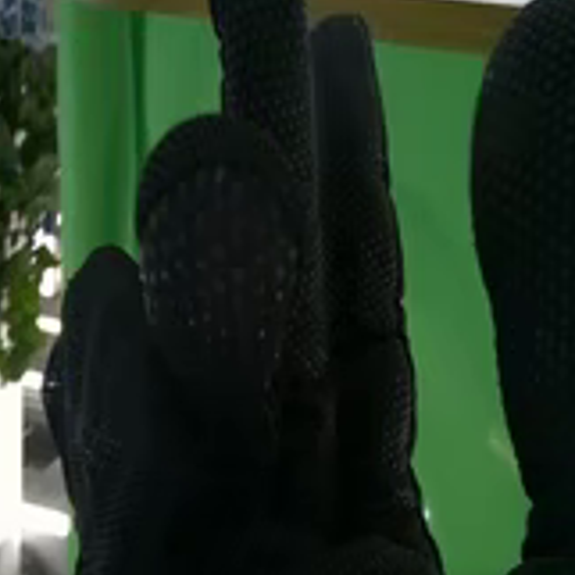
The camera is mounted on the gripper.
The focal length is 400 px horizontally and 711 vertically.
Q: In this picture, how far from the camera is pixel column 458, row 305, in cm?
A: Roughly 104.2 cm.
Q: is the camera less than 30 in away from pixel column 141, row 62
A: no
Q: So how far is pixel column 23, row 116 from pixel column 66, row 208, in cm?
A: 135.1 cm or so.
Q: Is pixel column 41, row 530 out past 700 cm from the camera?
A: no
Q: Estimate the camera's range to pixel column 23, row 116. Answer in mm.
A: It's about 2178 mm away.
